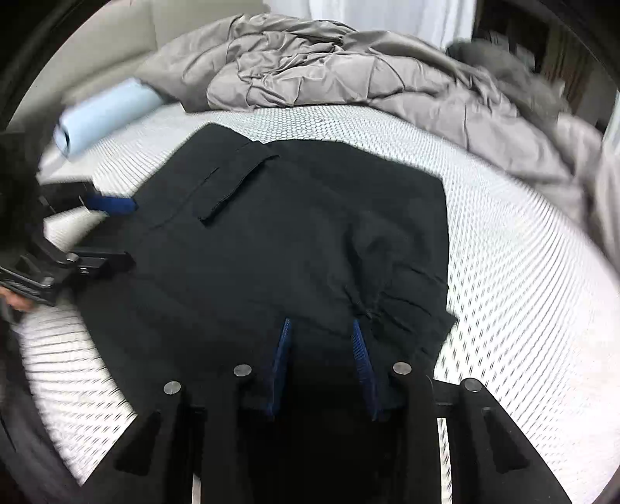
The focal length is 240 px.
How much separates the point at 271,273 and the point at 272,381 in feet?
0.29

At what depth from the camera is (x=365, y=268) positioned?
0.15 metres

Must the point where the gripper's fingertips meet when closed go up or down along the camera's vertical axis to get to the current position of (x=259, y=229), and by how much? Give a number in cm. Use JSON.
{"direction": "up", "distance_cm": 5.9}

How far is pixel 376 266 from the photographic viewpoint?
0.503ft

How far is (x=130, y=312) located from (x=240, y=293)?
0.09 meters

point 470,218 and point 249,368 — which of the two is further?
point 470,218

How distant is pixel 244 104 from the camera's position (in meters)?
0.39

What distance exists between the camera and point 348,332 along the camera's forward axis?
130 mm

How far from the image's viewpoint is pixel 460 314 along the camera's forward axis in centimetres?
14.3

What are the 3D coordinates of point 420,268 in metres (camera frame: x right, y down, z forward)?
(0.072, 0.005, 0.154)

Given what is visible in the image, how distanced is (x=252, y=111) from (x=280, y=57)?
214 mm

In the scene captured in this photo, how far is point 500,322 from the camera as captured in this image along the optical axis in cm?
14.1

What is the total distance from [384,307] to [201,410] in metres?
0.12

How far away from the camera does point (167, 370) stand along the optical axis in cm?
11.1

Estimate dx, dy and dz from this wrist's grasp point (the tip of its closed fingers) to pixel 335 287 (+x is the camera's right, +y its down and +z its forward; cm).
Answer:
(1.1, -2.0, 1.9)

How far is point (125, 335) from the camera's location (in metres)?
0.12

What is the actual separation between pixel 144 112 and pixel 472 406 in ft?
2.68

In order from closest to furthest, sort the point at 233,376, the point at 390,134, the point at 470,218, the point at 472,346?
the point at 233,376 < the point at 472,346 < the point at 470,218 < the point at 390,134

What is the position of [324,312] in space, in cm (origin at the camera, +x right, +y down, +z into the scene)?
(0.5, 3.0, 13.9)

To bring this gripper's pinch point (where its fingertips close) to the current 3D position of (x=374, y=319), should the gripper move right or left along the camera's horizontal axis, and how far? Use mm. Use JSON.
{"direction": "right", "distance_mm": 34}

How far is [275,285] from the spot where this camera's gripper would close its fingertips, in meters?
0.04

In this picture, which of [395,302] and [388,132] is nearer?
[395,302]

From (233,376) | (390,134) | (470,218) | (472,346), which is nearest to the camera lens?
(233,376)

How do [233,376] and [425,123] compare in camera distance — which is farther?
[425,123]

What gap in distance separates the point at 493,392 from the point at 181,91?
2.569 ft

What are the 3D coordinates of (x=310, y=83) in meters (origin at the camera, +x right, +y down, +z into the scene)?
(-0.011, -0.368, 0.395)

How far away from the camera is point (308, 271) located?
0.506ft
